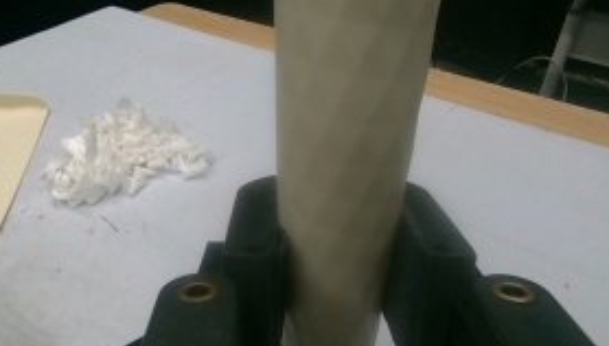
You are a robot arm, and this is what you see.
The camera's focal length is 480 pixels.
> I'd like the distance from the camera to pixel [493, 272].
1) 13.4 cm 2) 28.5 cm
2
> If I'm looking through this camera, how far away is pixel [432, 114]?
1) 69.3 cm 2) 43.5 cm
2
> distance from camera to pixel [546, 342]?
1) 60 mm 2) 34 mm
1
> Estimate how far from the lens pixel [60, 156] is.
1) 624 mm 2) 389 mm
2
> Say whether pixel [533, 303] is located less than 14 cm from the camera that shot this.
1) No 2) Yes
2
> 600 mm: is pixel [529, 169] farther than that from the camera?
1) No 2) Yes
1
